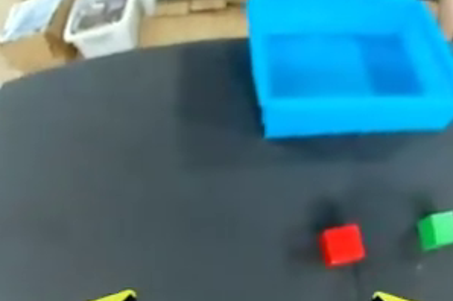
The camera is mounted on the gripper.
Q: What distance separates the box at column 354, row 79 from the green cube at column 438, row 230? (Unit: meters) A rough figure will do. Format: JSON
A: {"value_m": 0.20}
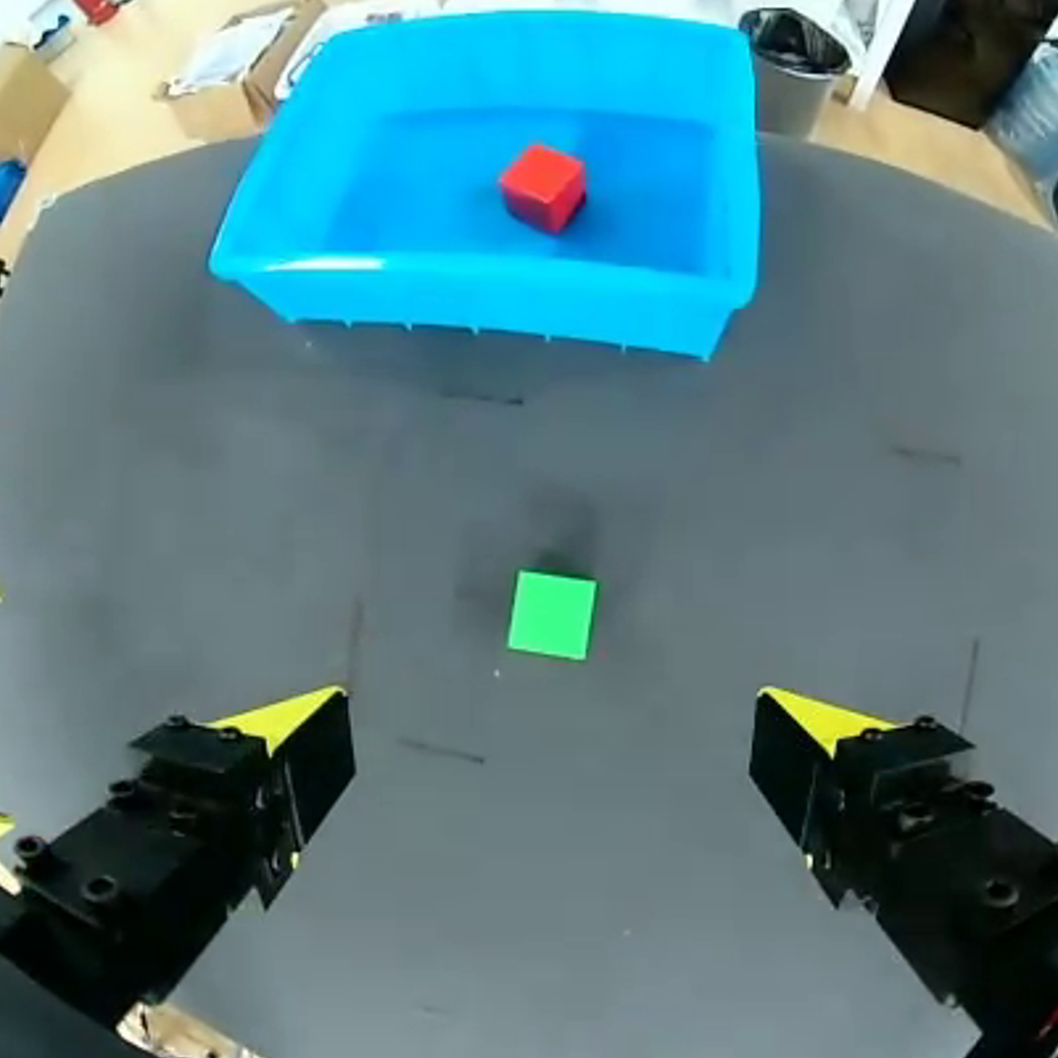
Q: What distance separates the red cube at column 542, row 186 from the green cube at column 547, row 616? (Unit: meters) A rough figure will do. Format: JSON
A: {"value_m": 0.18}
